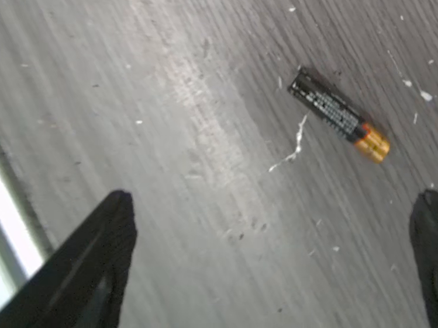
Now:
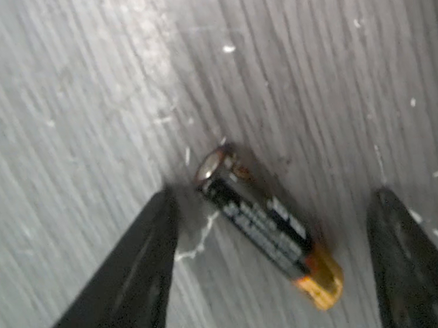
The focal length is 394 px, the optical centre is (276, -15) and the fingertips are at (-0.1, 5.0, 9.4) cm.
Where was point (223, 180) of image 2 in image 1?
[302, 81]
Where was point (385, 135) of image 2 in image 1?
[391, 42]
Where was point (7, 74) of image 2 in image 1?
[176, 52]
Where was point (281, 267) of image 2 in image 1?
[347, 133]
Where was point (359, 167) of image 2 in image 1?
[382, 67]
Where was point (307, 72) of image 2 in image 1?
[337, 13]
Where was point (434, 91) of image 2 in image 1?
[411, 8]
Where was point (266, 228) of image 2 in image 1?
[334, 106]
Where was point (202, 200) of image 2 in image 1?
[292, 105]
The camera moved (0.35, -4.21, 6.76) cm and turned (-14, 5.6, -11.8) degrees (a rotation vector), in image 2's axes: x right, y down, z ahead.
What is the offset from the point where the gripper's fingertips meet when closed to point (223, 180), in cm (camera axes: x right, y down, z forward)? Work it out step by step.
Match in image 1: (302, 81)
Lens distortion: small
Corrected for the turn = (302, 81) rotated by (14, -5.6, 11.8) degrees = (253, -17)
Shift in y = -17 - 180 = -197 px
Pixels from centre = -17 - (-15) = -2 px
Depth = (focal length · move down - pixels from centre · move ahead) / shift = (394 · (-4.21) - (-2) · 6.76) / (-197) = (-1658.74 - (-13.52)) / (-197) = -1645.22 / (-197) = 8.4 cm
Right of the camera ≈ -1.1 cm
Down from the camera ≈ 3.9 cm
Offset = (right, down, depth) - fingertips = (-1.1, 3.9, 8.4) - (-0.1, 5.0, 9.4) = (-1.0, -1.1, -1.0) cm
Between the fingers? maybe
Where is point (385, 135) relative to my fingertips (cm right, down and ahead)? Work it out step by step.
Match in image 1: (391, 42)
Lens distortion: small
Corrected for the turn = (391, 42) rotated by (14, -5.6, 11.8) degrees = (345, -37)
Shift in y = -37 - 135 = -172 px
Pixels from centre = -37 - (-15) = -22 px
Depth = (focal length · move down - pixels from centre · move ahead) / shift = (394 · (-4.21) - (-22) · 6.76) / (-172) = (-1658.74 - (-148.72)) / (-172) = -1510.02 / (-172) = 8.8 cm
Right of the camera ≈ 2.4 cm
Down from the camera ≈ 3.1 cm
Offset = (right, down, depth) - fingertips = (2.4, 3.1, 8.8) - (-0.1, 5.0, 9.4) = (2.5, -1.9, -0.6) cm
Between the fingers? no
